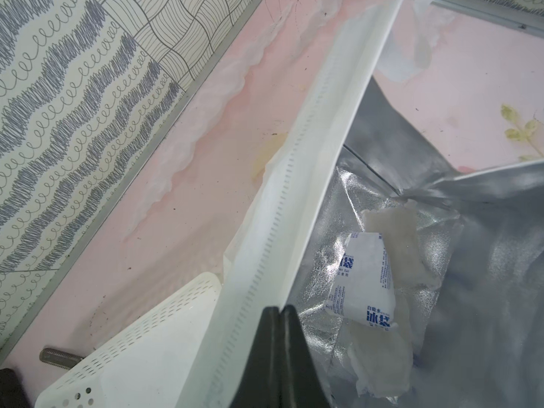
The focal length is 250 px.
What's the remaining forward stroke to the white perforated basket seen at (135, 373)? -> I'd say 15.2 cm.
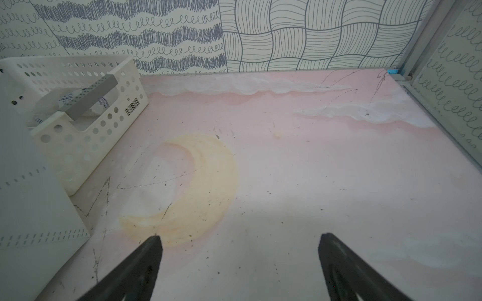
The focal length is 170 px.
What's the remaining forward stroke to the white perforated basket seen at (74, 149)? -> I'd say 11.7 cm.
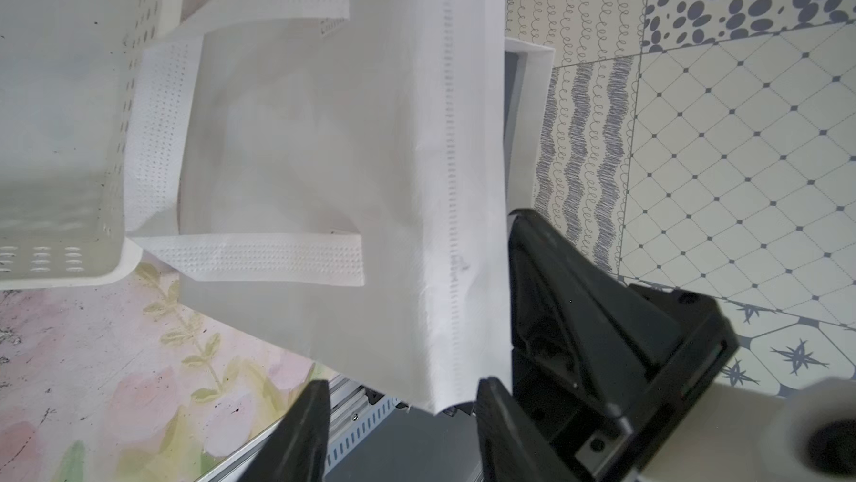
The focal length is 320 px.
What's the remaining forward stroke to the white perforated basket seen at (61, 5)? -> I'd say 20.6 cm.
